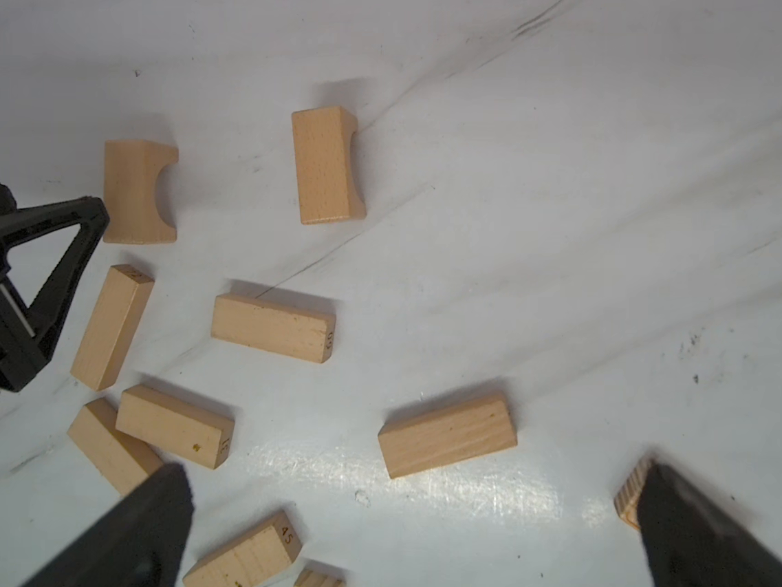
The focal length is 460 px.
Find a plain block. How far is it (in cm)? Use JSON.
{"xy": [177, 427], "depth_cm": 29.2}
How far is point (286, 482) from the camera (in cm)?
29.2
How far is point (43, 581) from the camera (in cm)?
6.4
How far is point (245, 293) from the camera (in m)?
0.298
